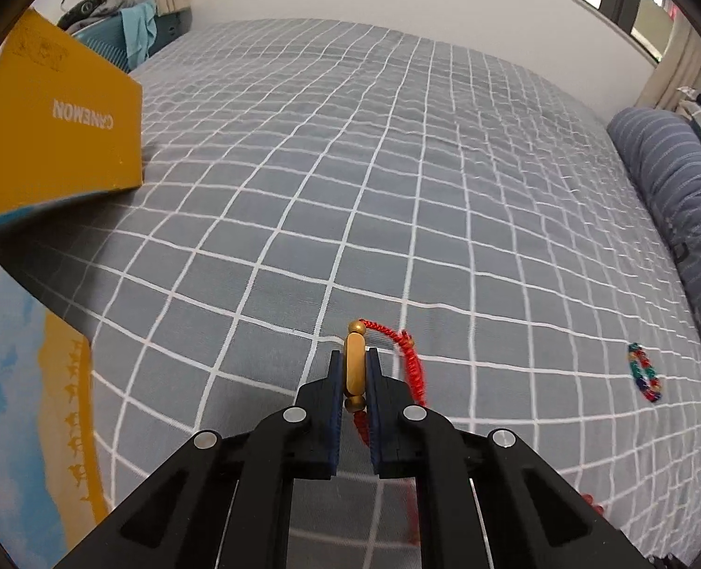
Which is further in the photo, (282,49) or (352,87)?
(282,49)

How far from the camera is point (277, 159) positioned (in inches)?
10.08

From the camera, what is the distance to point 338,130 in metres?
0.304

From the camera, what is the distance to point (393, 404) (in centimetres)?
8.5

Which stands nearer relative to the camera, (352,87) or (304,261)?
(304,261)

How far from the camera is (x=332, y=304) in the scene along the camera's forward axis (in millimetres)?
173

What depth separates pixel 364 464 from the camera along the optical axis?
122mm

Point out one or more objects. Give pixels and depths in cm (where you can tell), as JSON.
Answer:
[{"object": "yellow box", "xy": [60, 125]}, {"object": "red cord bracelet", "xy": [409, 359]}, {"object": "bed", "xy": [401, 172], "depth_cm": 26.6}, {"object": "multicoloured bead bracelet", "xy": [644, 372]}, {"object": "rolled striped blue quilt", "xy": [672, 182]}]

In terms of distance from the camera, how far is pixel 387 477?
0.216 feet

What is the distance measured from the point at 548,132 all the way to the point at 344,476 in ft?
2.255

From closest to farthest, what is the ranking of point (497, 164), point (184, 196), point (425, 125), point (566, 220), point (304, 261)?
point (304, 261) < point (184, 196) < point (566, 220) < point (497, 164) < point (425, 125)

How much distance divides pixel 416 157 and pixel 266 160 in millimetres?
158

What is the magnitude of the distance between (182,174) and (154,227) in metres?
0.077

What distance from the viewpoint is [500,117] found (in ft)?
1.389

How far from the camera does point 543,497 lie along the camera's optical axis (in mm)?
43

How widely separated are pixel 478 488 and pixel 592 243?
35.4 centimetres

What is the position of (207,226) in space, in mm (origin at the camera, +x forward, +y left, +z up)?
(196, 108, 45)

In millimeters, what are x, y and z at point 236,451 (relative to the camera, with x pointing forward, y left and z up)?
(67, 33, -47)
